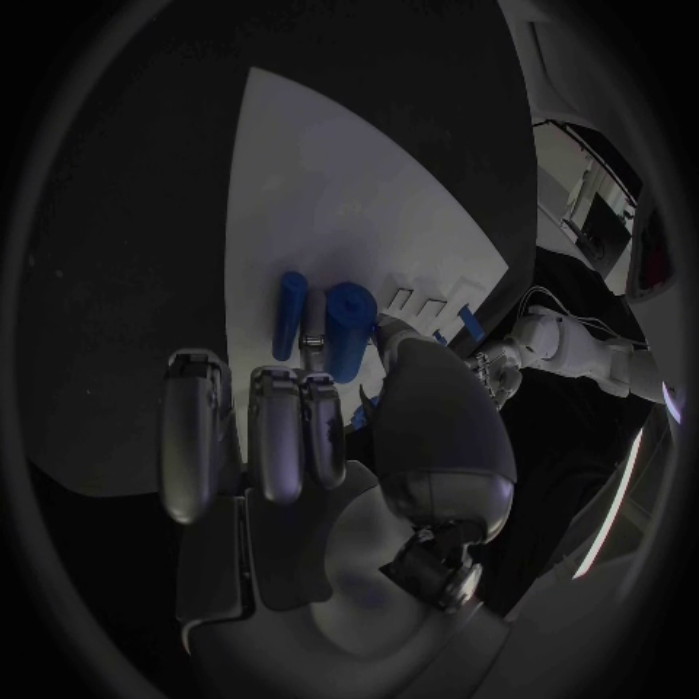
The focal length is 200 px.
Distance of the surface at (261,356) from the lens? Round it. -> Approximately 13 cm.
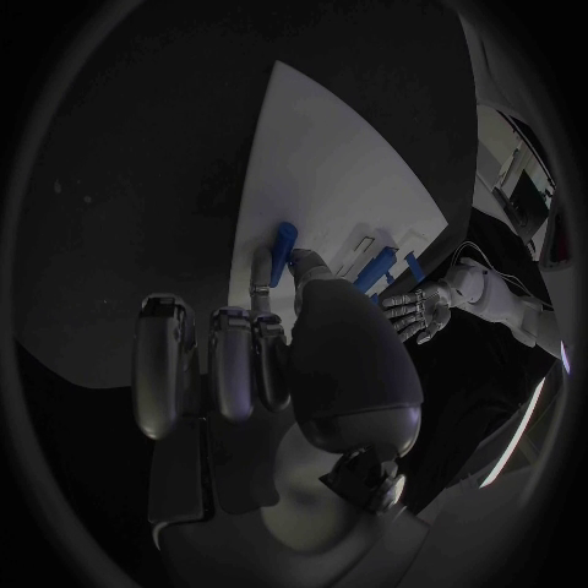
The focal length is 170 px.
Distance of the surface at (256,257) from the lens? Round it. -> Approximately 12 cm.
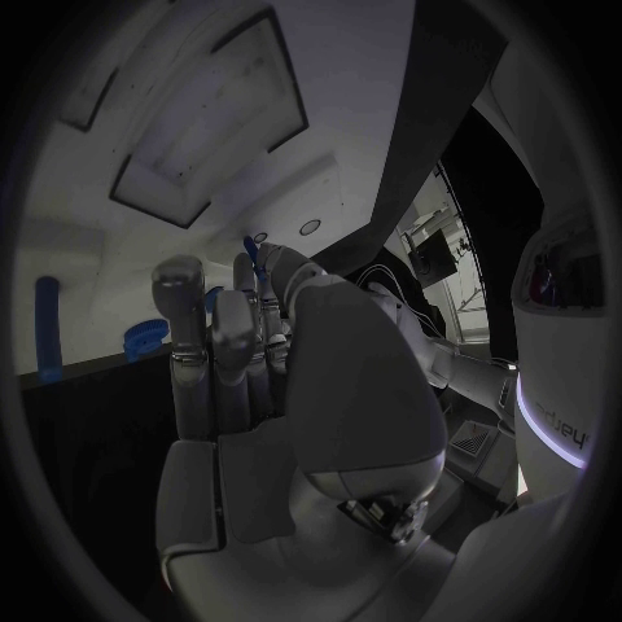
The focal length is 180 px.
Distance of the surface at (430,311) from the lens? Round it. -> Approximately 127 cm.
